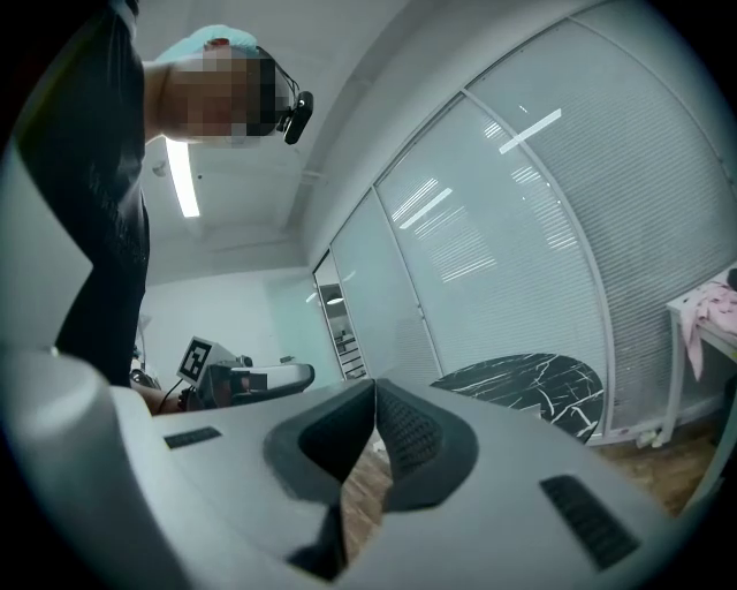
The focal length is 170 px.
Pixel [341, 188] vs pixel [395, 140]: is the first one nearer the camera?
No
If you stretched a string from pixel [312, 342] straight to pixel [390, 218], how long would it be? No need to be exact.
Roughly 2.1 metres in a straight line.
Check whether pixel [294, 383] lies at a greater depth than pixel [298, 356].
No
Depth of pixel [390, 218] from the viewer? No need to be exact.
I'd say 1.4 metres.
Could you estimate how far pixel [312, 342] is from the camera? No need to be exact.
2.6 metres, roughly.
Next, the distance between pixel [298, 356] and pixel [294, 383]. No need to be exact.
Around 2.6 metres, point to point.
